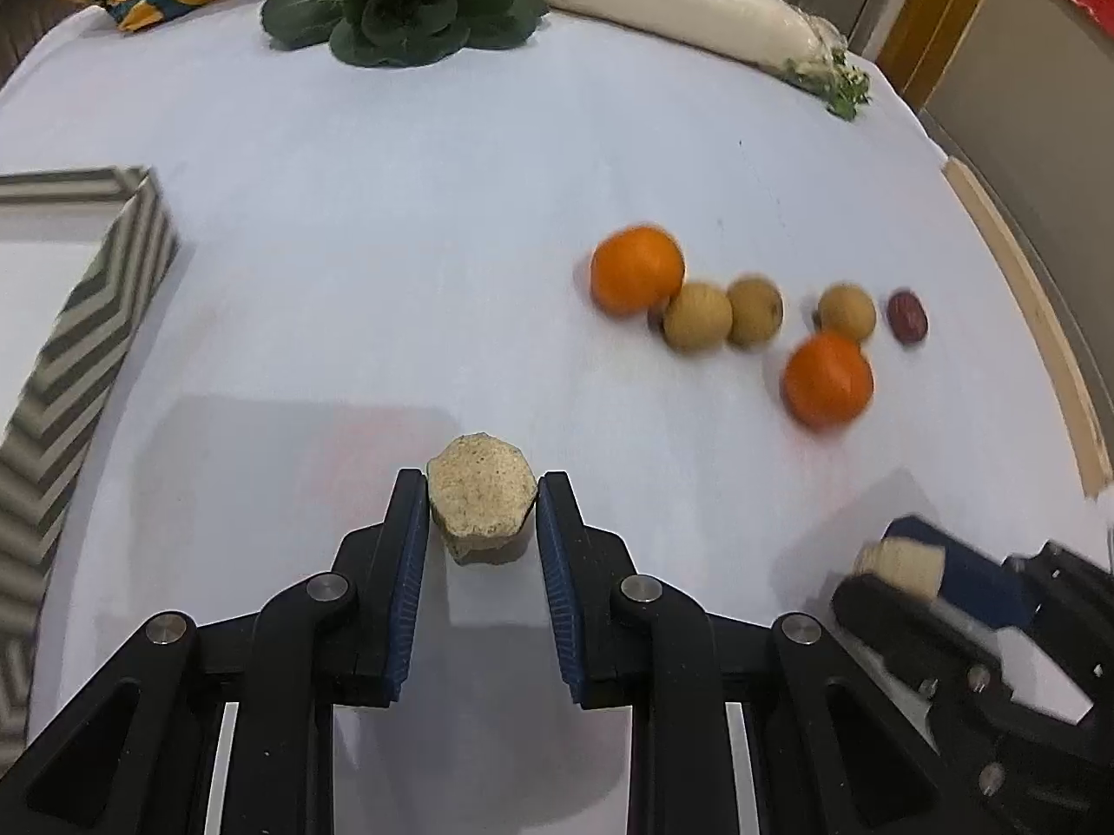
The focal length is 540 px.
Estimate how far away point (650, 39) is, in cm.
32.6
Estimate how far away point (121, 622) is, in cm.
10.4
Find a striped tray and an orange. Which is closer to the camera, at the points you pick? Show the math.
Striped tray: pixel (30, 487), depth: about 9.7 cm
Orange: pixel (638, 264), depth: about 15.9 cm
Comparison: 9.7 < 15.9
Closer: striped tray
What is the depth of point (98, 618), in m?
0.102
